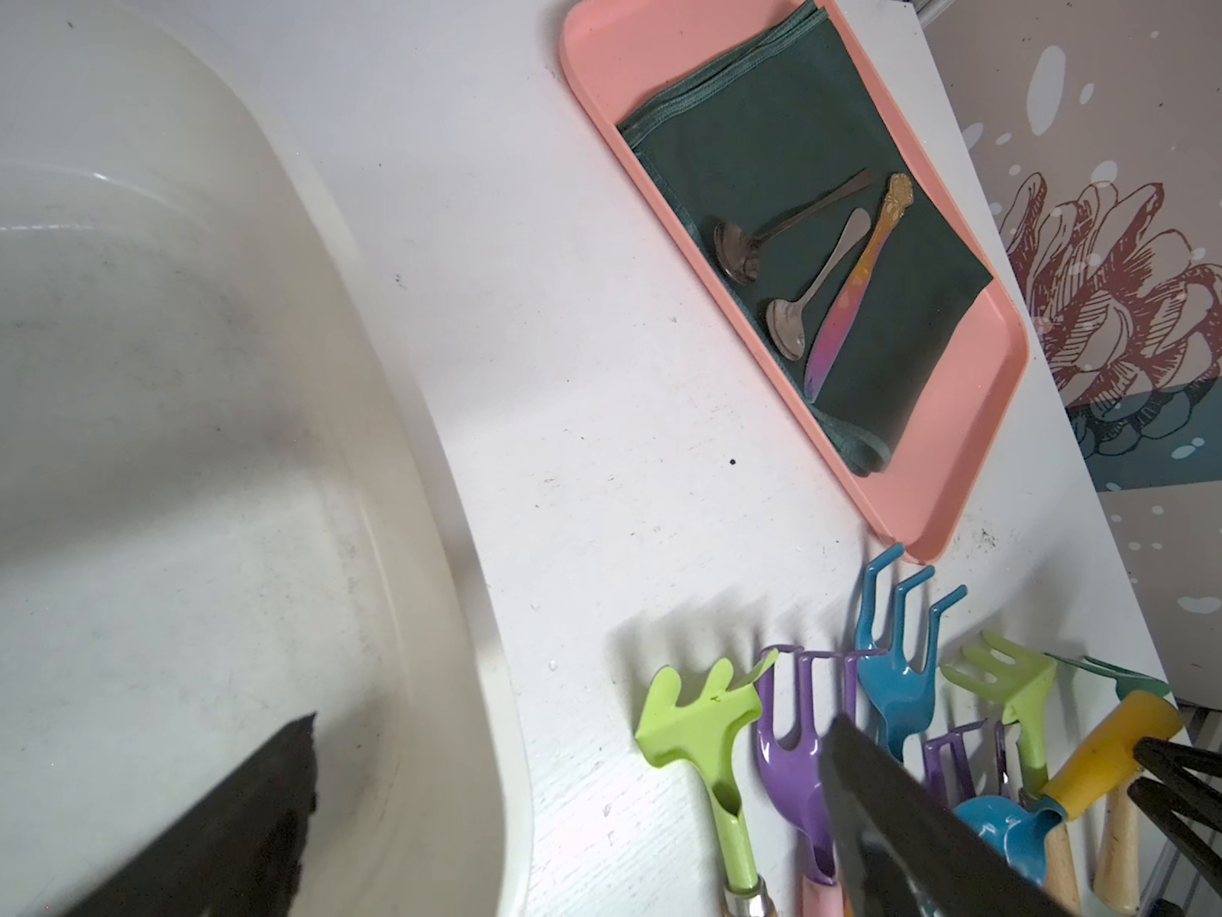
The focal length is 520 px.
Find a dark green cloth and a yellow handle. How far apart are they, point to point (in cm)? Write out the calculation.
Dark green cloth: pixel (743, 141), depth ~ 32.9 cm
Yellow handle: pixel (1100, 766), depth ~ 30.3 cm
Offset across the image ~ 41.2 cm
Depth offset = 32.9 - 30.3 = 2.6 cm
Distance = sqrt(offset across the image**2 + depth offset**2) = sqrt(41.2**2 + 2.6**2) = 41.3 cm
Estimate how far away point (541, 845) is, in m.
0.210
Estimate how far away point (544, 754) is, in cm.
21.7
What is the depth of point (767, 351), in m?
0.296
